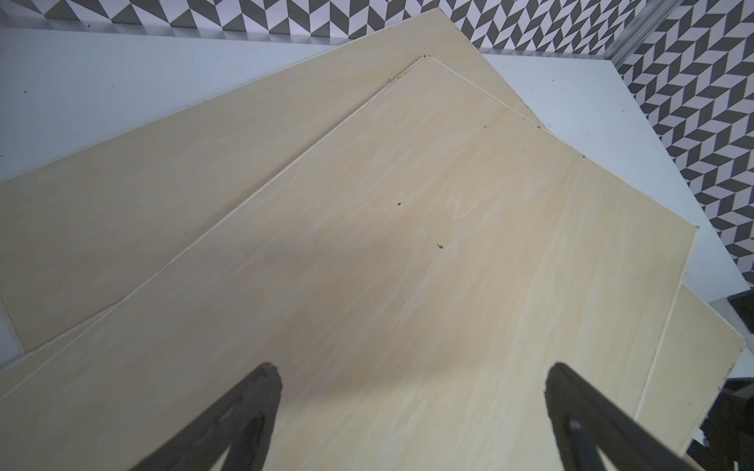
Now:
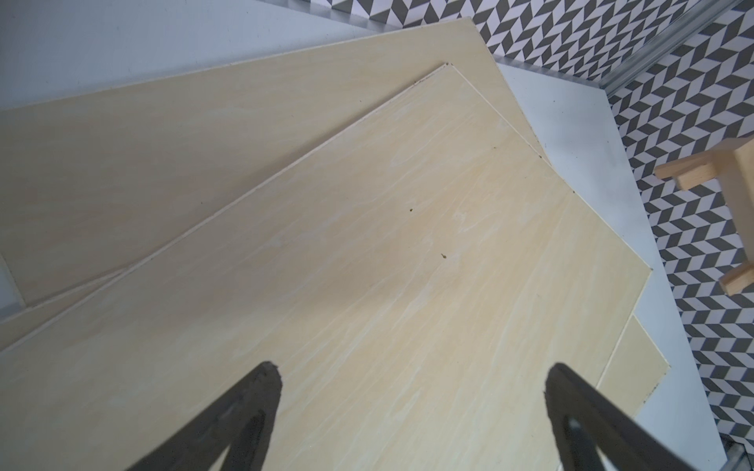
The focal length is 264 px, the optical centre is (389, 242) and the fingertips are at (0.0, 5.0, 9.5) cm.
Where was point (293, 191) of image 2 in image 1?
[275, 204]
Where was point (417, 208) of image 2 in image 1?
[406, 201]
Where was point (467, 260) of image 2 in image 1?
[467, 247]
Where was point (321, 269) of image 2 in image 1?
[308, 277]
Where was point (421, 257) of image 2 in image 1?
[415, 251]
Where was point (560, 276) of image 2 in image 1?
[582, 251]
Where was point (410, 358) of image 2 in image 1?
[412, 363]
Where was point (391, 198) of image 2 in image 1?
[377, 195]
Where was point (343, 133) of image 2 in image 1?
[322, 141]
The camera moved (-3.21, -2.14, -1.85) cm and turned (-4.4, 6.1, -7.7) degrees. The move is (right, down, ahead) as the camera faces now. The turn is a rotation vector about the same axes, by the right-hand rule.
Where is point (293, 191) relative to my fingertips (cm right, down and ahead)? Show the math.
In image 1: (275, 204)
Lens distortion: small
With the camera's turn undone = (275, 204) rotated by (4.4, -6.1, 7.7) degrees = (246, 162)
Parallax in x = 246 − 293 = -47 px
Pixels from centre = 246 − 389 = -143 px
Depth = (focal length × move right − pixels from centre × move ahead) / parallax = (264 × (-3.21) − (-143) × (-1.85)) / (-47) = (-847.44 − 264.55) / (-47) = -1111.99 / (-47) = 23.7 cm
Right of the camera ≈ -8.6 cm
Down from the camera ≈ -4.3 cm
From the fingertips = (right, down, depth) − fingertips = (-8.6, -4.3, 23.7) − (0.0, 5.0, 9.5) = (-8.6, -9.3, 14.2) cm
Between the fingers? no
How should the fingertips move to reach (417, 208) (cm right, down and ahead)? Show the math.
In image 1: (406, 201)
Lens distortion: small
With the camera's turn undone = (406, 201) rotated by (4.4, -6.1, 7.7) degrees = (385, 181)
Parallax in x = 385 − 417 = -32 px
Pixels from centre = 385 − 389 = -4 px
Depth = (focal length × move right − pixels from centre × move ahead) / parallax = (264 × (-3.21) − (-4) × (-1.85)) / (-32) = (-847.44 − 7.4) / (-32) = -854.84 / (-32) = 26.7 cm
Right of the camera ≈ 2.9 cm
Down from the camera ≈ -3.3 cm
From the fingertips = (right, down, depth) − fingertips = (2.9, -3.3, 26.7) − (0.0, 5.0, 9.5) = (2.9, -8.3, 17.2) cm
Between the fingers? no
